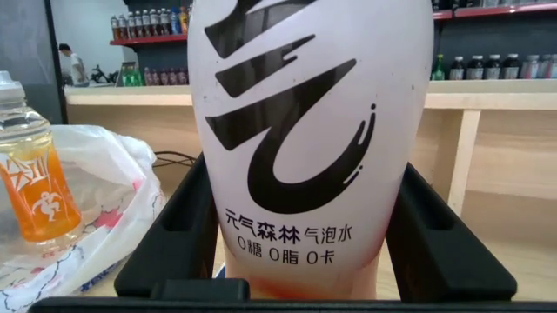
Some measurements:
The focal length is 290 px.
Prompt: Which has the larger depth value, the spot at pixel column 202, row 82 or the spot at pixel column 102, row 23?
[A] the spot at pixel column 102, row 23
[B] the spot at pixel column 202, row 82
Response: A

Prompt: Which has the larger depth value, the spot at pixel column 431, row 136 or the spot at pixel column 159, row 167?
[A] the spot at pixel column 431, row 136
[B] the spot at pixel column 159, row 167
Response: B

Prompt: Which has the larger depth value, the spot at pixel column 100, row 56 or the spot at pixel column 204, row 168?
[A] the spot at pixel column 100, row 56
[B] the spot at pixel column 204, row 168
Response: A

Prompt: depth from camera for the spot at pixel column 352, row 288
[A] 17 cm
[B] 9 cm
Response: B

